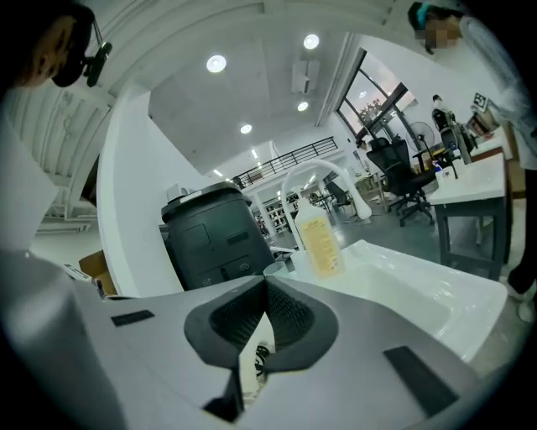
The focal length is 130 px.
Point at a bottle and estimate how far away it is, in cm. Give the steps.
Location: (312, 222)
Opposite edges: (301, 238), (330, 227)
Span in pixels = sqrt((330 - 301)^2 + (238 - 227)^2) = 31 px
Actual span: about 9.0 cm
Depth = focal length * actual span / span in pixels = 130 * 9.0 / 31 = 37.7 cm
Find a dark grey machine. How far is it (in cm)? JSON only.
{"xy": [215, 242], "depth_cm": 64.3}
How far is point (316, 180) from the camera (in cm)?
556.7
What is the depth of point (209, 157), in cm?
555.3
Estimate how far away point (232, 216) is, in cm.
68.9
